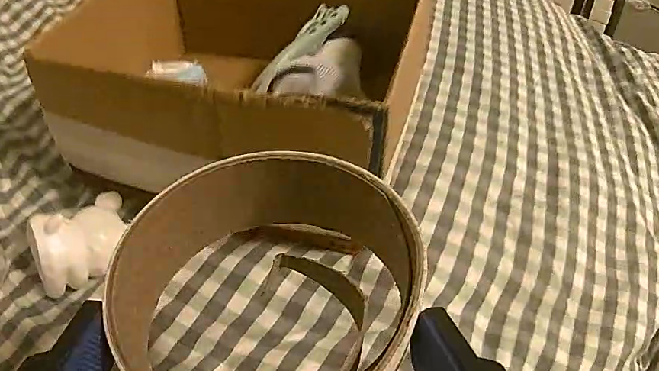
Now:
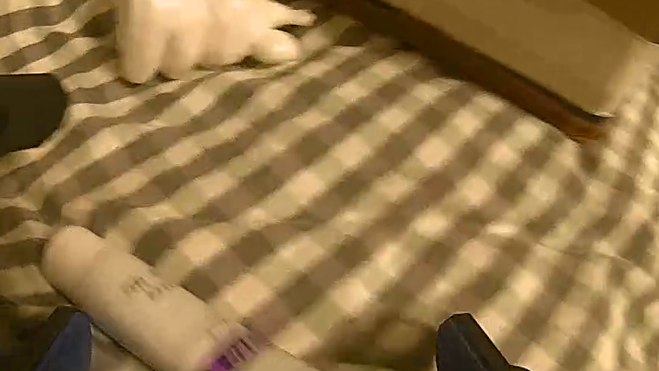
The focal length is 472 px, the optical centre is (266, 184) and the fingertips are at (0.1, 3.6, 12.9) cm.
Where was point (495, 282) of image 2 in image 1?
out of view
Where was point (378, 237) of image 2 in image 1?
[211, 363]
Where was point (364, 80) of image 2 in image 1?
[191, 264]
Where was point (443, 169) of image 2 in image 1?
[246, 312]
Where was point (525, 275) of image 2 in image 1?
[308, 363]
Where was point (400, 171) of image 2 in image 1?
[219, 321]
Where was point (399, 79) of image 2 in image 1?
[212, 257]
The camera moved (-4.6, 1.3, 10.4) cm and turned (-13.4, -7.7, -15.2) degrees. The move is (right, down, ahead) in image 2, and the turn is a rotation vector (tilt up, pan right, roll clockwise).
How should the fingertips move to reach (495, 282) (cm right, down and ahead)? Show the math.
Match in image 1: out of view, so can't triangulate
Depth by eye: about 12.8 cm
Right of the camera: about 6.9 cm
Down from the camera: about 2.9 cm
Offset = (right, down, depth) - fingertips = (6.9, 2.9, 12.8) - (0.1, 3.6, 12.9) = (6.8, -0.7, -0.1) cm
Between the fingers? no
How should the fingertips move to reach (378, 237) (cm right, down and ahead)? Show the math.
Match in image 1: (211, 363)
Lens distortion: too large to triangulate
Depth by eye: about 13.9 cm
Right of the camera = (x - centre x) * depth / focal length = (378 - 266) * 13.9 / 472 = 3.3 cm
Down from the camera = (y - centre y) * depth / focal length = (237 - 184) * 13.9 / 472 = 1.6 cm
Offset = (right, down, depth) - fingertips = (3.3, 1.6, 13.9) - (0.1, 3.6, 12.9) = (3.2, -2.0, 1.0) cm
Between the fingers? maybe
